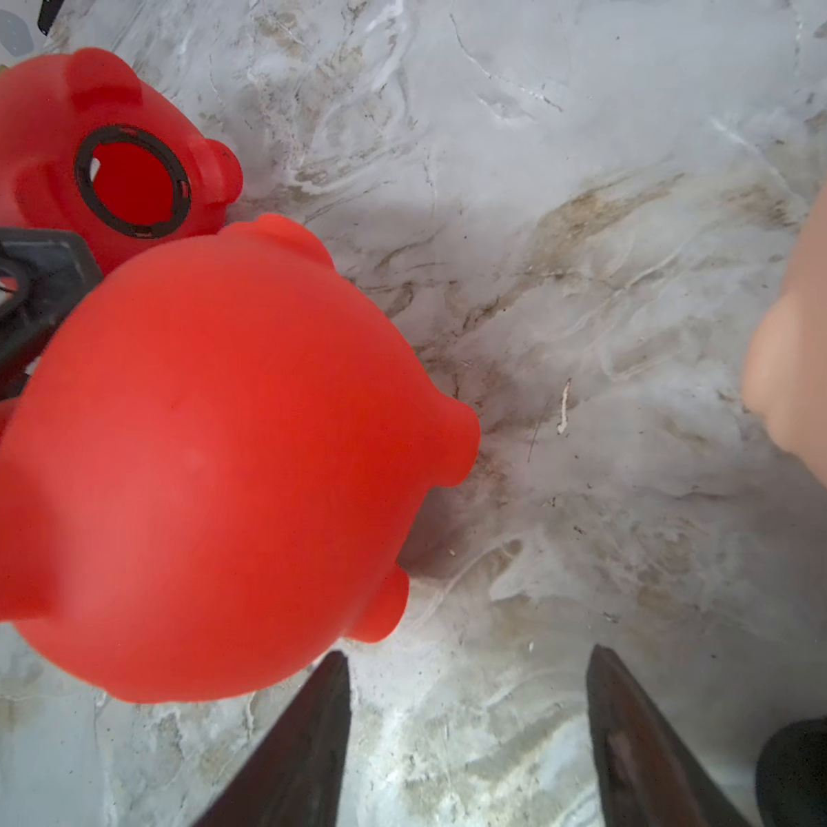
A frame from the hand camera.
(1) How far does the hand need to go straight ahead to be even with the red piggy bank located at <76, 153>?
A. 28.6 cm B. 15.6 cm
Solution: B. 15.6 cm
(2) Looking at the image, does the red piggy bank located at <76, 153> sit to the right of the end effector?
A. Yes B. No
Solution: B. No
